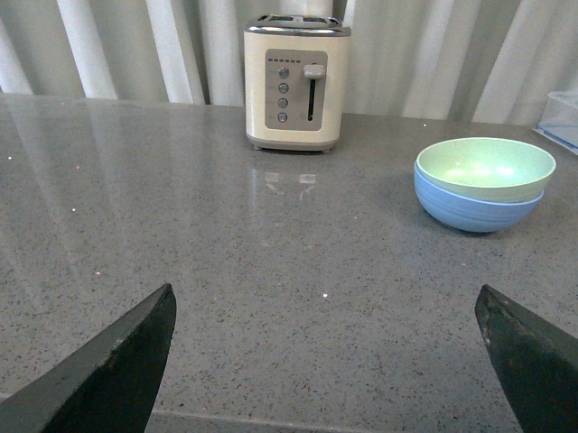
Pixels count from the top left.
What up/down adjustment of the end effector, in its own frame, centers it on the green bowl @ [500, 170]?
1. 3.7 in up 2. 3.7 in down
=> 2
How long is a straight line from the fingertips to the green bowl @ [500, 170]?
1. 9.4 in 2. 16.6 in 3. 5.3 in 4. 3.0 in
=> 2
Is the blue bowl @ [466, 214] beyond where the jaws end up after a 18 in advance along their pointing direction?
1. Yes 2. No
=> 2
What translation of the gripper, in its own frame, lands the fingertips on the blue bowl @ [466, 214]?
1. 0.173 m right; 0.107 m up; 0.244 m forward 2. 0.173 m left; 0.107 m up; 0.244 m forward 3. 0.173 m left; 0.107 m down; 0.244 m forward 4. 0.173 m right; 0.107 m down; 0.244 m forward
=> 4
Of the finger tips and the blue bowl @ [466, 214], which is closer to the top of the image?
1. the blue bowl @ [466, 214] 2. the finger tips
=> 1
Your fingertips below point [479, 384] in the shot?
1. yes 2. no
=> 2
